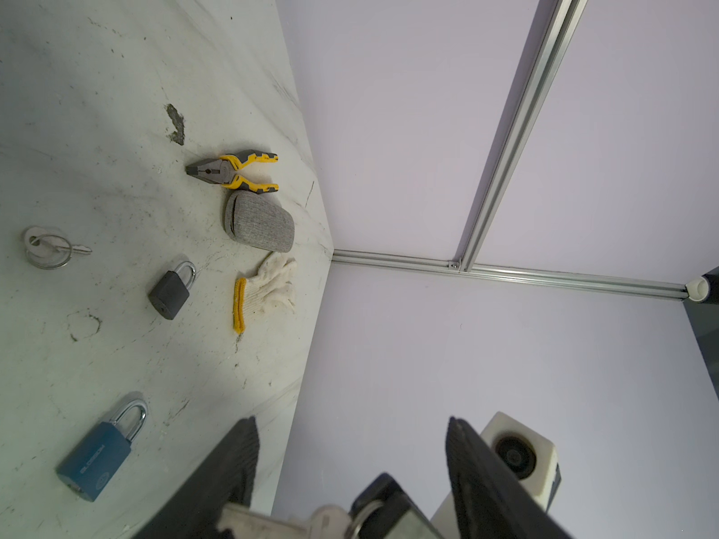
Which horizontal direction in the frame leads the padlock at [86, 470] to the white glove?
=> Right
Compared with the padlock, which side is the grey pouch on in the image, left or right?
=> Right
If the fingers spread to 60 millimeters, is the padlock too wide for them? True or false?
=> False
Considering only the image's vertical axis, to reach the padlock, which way does the white glove need to move?
=> Down
Would carrying the padlock to the white glove move it farther from the camera or closer to the camera?
=> Farther
Imagine the robot picked up the grey pouch and placed it at the padlock. Would it have moved the object closer to the camera or farther from the camera?
=> Closer
